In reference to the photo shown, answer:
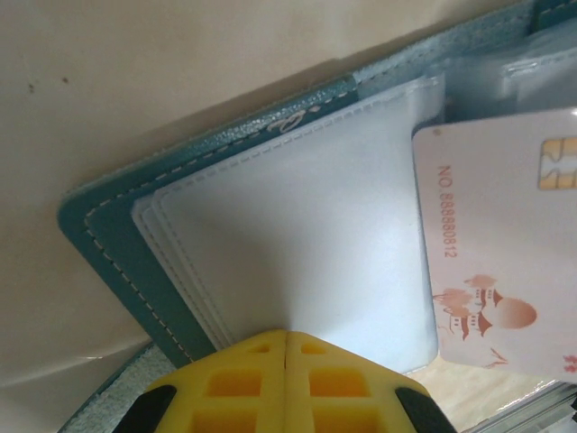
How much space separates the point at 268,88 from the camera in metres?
0.065

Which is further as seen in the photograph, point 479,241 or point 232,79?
point 479,241

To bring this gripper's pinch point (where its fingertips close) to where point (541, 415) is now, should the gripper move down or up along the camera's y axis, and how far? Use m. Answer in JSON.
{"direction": "down", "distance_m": 0.105}

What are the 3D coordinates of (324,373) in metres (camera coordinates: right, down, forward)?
(0.009, 0.032, 0.072)

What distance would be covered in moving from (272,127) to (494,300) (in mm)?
78

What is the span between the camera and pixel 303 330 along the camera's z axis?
3.80 inches

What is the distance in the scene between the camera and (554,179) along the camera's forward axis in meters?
0.071

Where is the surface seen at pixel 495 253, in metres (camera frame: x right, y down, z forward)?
(0.053, 0.009, 0.088)

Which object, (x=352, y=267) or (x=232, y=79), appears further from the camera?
(x=352, y=267)

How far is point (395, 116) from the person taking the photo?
0.074 m

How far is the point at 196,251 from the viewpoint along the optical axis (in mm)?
72

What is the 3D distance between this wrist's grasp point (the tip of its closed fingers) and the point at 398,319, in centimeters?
3.8

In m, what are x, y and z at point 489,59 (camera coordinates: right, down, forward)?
(0.042, -0.033, 0.071)

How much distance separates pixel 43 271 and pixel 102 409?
4.4cm

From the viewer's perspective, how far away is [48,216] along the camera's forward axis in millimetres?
61

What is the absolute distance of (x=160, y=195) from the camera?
0.210 ft

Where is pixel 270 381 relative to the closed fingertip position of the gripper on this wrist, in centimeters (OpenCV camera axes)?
(-0.3, -0.4, -2.7)

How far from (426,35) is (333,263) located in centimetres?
5.4

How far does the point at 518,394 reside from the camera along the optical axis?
0.210m

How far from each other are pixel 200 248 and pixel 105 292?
2.2 centimetres

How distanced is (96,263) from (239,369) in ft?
0.115

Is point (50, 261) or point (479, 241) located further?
point (479, 241)

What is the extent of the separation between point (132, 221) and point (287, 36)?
43 millimetres

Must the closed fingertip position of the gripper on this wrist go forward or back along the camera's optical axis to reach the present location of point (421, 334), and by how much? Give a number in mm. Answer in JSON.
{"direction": "forward", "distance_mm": 24}

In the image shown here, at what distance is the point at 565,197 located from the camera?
0.073 metres
